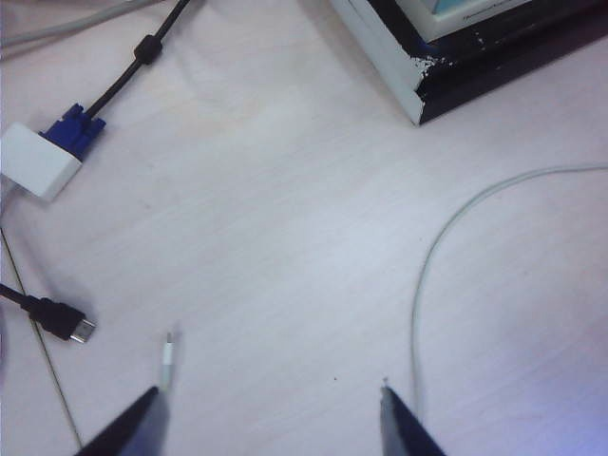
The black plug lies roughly 24.9cm from the fingertips.
